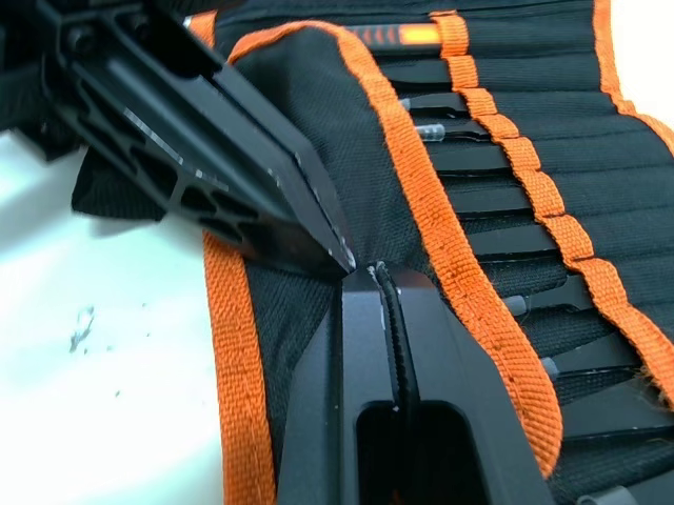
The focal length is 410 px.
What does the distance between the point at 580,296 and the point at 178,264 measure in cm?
10.6

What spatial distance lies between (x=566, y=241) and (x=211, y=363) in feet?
0.332

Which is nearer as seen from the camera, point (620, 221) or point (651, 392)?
point (651, 392)

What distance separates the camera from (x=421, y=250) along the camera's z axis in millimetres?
108

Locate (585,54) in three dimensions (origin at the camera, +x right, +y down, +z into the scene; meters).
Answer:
(0.104, -0.079, 0.170)

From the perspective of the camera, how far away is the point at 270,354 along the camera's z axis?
3.78 inches

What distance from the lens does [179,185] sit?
0.298 feet

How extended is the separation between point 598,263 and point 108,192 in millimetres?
134

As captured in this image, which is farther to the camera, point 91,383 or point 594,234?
point 594,234

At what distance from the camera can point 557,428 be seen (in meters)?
0.085

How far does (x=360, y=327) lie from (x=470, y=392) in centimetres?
2.0

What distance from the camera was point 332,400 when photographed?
0.061m

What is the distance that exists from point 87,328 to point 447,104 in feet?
0.429

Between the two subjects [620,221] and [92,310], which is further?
[620,221]

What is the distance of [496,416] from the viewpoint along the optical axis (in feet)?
0.191

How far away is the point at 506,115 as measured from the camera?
0.149 metres

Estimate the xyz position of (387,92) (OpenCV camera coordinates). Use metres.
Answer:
(0.017, -0.050, 0.135)

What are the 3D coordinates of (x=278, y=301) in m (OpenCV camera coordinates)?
(-0.014, 0.014, 0.102)

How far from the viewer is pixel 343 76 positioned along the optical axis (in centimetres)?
13.5

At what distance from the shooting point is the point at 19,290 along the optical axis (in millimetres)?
98

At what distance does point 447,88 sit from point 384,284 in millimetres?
104
